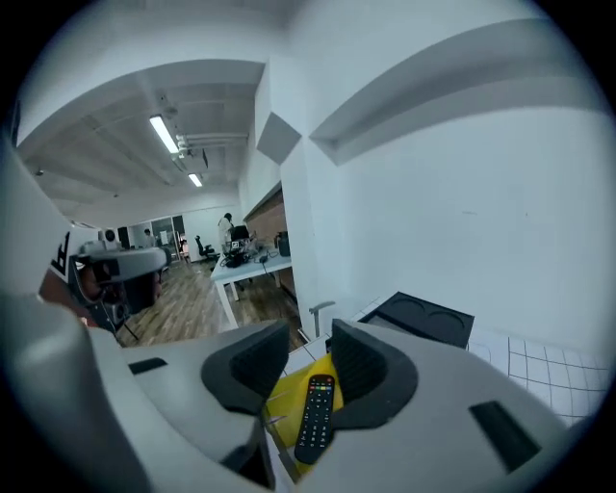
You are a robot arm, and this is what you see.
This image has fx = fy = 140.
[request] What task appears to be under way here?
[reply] The gripper seems to be picking up or placing a remote control.
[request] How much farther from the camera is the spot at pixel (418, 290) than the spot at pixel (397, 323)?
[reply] It's 22.6 centimetres deeper.
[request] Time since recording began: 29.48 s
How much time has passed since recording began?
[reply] 29.48 seconds have passed since recording began.
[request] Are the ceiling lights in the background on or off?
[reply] The ceiling lights are on.
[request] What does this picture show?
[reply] A fisheye view from a gripper shows its dark fingers near a black remote control and something yellow on a surface with grid lines, with a white wall on the right and an office-like room in the background.
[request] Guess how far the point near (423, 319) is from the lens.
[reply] Maybe 24.0 centimetres.
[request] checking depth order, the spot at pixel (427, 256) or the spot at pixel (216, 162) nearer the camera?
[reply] Going with the spot at pixel (427, 256).
